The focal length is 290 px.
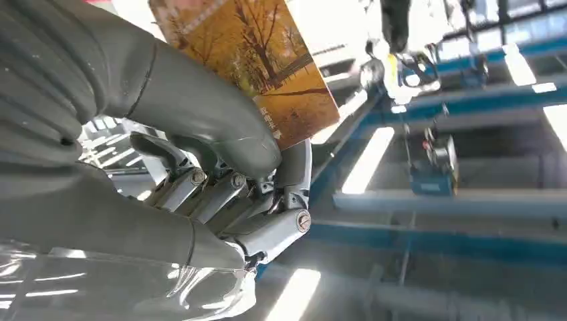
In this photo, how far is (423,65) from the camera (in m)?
1.844

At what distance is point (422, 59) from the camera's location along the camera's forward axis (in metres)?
1.823

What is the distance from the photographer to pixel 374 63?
490.4 cm
